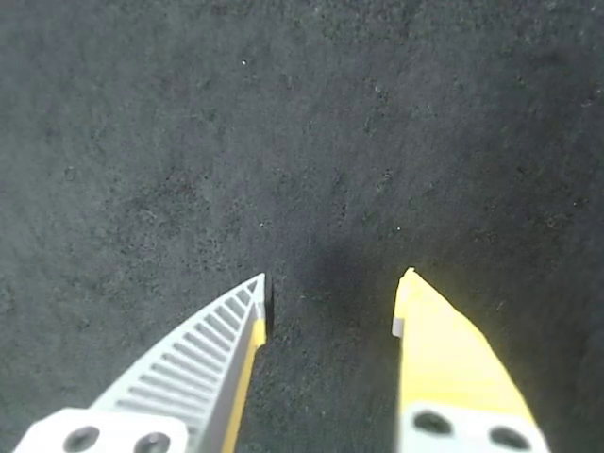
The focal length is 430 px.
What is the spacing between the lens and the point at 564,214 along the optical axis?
0.490 feet

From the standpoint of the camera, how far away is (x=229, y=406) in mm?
90

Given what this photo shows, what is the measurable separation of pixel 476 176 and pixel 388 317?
57 millimetres

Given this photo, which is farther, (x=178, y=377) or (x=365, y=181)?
(x=365, y=181)

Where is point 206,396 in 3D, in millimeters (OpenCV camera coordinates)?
(-16, 34, 83)

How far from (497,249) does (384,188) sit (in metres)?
0.045

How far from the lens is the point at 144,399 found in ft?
0.265

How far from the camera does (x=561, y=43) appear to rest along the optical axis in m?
0.143

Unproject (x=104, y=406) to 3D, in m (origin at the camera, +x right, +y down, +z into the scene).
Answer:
(-0.034, 0.034, 0.079)

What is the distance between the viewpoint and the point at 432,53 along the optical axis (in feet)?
0.467

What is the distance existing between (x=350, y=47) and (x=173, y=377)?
0.370 ft

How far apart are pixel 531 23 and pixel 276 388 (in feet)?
0.499

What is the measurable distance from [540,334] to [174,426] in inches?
5.38

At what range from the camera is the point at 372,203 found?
148 mm

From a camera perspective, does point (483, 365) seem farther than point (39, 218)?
No

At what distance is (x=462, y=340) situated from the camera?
9.9cm

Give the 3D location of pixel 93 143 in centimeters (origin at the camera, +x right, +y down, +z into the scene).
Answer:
(-6.6, -2.6, 14.5)

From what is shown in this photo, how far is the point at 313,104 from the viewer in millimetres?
144

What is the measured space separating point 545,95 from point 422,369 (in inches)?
4.27

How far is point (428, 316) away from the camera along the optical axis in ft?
0.351
